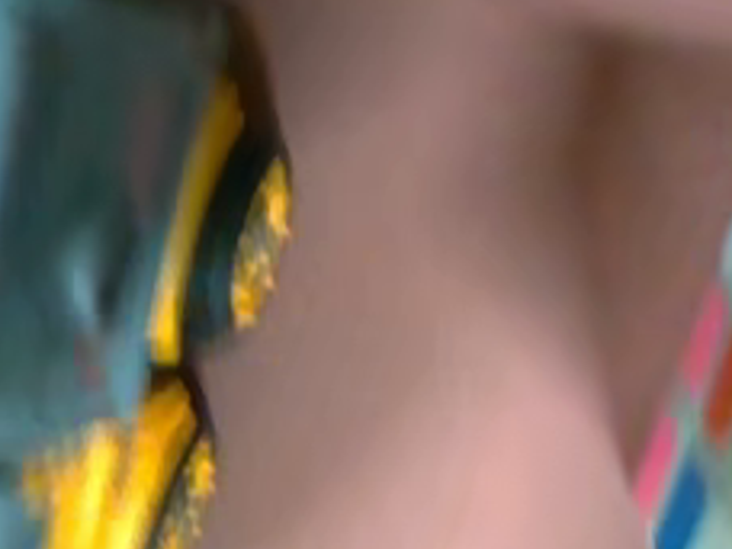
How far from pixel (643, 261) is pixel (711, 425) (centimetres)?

3.6

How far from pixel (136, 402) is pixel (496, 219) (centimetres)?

6.5

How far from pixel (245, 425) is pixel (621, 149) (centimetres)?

7.4

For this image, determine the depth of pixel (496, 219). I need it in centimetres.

16.5

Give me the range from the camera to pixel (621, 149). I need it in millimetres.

161

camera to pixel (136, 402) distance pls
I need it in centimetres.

12.9

